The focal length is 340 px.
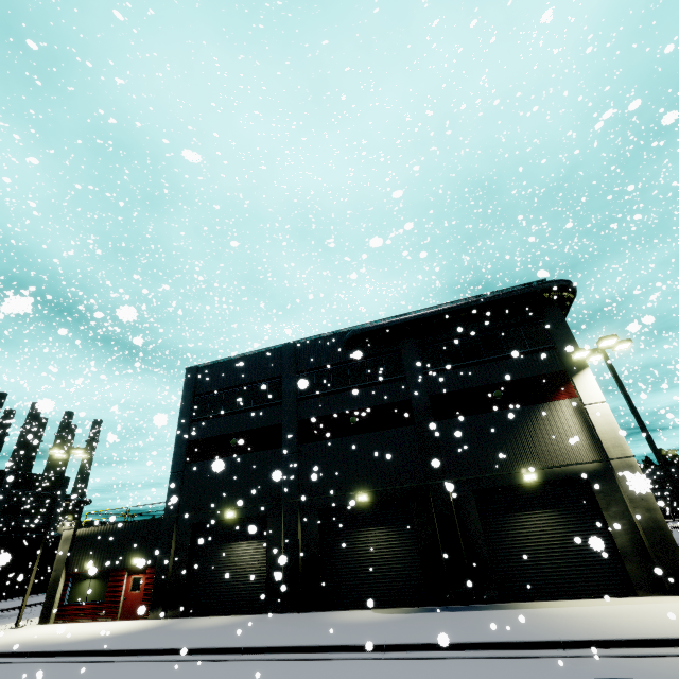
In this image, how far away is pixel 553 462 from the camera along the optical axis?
15883 millimetres

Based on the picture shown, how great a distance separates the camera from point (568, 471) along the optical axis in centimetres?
1554

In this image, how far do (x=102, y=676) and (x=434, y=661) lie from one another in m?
10.7

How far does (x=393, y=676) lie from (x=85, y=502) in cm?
8580

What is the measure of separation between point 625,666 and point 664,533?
8141mm

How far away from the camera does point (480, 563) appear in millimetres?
15039

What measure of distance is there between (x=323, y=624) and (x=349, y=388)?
36.6 feet

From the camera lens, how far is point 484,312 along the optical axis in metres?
19.4

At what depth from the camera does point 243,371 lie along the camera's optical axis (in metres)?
24.0

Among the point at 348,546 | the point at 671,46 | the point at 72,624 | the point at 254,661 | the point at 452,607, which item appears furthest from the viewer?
the point at 72,624

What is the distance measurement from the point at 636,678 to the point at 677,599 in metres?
7.39

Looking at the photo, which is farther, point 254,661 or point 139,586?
point 139,586

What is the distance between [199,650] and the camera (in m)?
12.0

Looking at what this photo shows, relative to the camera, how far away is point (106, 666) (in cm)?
1199

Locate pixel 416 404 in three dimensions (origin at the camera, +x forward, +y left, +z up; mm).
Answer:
(18891, -4280, -3631)

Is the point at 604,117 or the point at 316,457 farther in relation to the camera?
the point at 316,457

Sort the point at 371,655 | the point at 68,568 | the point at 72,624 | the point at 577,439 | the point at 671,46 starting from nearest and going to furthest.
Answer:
1. the point at 671,46
2. the point at 577,439
3. the point at 371,655
4. the point at 72,624
5. the point at 68,568

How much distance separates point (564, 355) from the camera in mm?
17609

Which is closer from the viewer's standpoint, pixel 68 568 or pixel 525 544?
pixel 525 544

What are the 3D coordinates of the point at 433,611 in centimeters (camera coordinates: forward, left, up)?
(1389, -384, -1113)

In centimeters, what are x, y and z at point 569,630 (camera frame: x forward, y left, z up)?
(1005, -680, -863)

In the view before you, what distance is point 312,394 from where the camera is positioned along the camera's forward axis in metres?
21.5

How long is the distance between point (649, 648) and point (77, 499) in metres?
89.8
